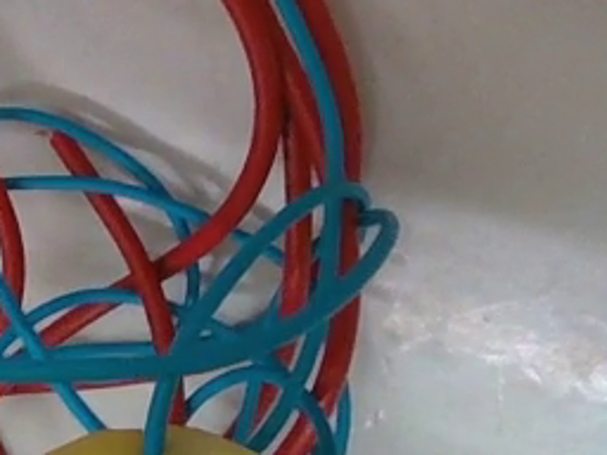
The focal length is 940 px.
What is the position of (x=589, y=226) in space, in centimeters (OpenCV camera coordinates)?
(3.2, 0.0, 11.5)

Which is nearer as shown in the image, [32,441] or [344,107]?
[344,107]

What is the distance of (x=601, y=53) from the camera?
10.7 centimetres

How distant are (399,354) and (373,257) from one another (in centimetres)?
1.9

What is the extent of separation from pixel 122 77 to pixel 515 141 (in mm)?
50

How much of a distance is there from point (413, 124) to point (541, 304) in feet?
0.089

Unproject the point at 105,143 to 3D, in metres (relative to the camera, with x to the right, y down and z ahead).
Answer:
(-0.027, -0.012, 0.126)

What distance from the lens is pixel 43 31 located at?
122 mm

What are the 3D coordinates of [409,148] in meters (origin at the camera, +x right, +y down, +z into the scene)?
(0.012, -0.010, 0.117)

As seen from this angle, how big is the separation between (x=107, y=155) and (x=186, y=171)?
0.037 ft

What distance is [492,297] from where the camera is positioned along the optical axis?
0.122 metres

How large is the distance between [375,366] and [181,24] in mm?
53

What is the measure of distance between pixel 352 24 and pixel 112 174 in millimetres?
40

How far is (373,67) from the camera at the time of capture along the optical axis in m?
0.113

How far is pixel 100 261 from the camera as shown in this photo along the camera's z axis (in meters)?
0.135

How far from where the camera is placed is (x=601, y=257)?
0.117 metres

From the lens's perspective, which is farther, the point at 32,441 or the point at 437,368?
the point at 32,441

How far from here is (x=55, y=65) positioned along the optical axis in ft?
0.406

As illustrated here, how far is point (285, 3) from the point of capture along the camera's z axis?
0.107 meters

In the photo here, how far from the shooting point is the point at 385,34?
111mm

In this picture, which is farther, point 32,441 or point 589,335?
point 32,441
